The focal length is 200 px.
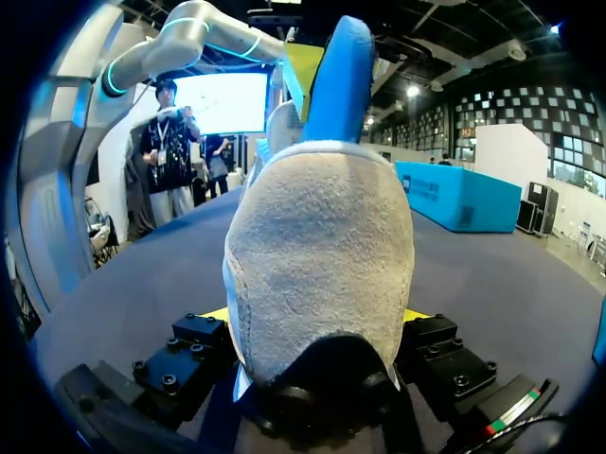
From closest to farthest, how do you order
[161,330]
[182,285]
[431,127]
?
[161,330], [182,285], [431,127]

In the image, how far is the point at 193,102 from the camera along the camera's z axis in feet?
4.301

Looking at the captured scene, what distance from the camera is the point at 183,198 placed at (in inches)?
50.36

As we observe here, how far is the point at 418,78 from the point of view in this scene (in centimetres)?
405.7

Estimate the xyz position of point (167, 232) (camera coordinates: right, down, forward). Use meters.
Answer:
(-0.296, -0.001, 0.315)

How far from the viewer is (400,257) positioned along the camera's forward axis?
0.061m

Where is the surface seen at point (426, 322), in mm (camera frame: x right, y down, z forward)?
(50, 41, 74)

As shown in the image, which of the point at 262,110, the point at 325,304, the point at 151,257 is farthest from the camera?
the point at 262,110

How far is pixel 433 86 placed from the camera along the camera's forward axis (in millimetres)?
4128

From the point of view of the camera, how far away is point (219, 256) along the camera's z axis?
242 millimetres

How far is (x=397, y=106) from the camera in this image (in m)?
5.152

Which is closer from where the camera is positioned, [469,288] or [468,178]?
[469,288]

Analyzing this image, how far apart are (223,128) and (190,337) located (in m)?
1.946

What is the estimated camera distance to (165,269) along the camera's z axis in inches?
7.78

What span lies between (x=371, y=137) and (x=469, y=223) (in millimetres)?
6487

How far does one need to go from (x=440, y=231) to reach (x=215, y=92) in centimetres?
204.7

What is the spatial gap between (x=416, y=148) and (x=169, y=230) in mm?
6796

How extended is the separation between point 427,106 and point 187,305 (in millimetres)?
7167

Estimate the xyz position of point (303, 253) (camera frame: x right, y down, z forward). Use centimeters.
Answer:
(-0.4, 0.6, 5.6)

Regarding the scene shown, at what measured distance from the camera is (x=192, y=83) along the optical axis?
1212 millimetres

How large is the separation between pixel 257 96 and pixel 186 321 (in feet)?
6.641

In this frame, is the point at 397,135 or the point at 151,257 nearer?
the point at 151,257

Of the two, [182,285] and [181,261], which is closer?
[182,285]
